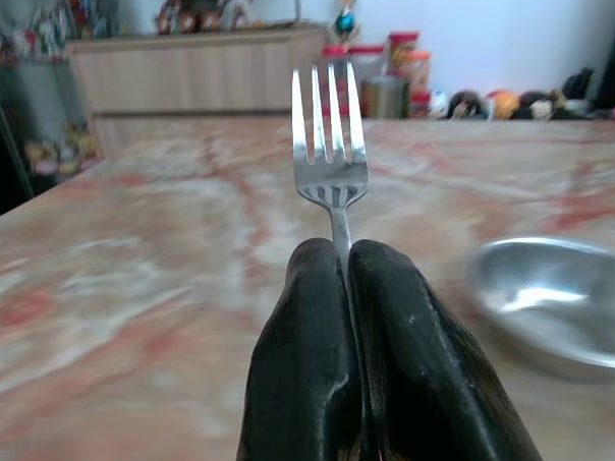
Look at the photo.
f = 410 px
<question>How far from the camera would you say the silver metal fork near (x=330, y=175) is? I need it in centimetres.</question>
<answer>12.9 centimetres</answer>
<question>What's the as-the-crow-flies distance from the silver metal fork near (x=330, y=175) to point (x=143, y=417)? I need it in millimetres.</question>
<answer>179 millimetres</answer>
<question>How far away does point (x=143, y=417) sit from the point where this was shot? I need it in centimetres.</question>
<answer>22.2 centimetres</answer>
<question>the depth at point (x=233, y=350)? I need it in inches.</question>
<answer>10.4 inches</answer>
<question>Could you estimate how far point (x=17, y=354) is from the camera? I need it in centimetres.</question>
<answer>26.9 centimetres</answer>
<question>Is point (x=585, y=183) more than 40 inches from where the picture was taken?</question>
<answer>nope</answer>
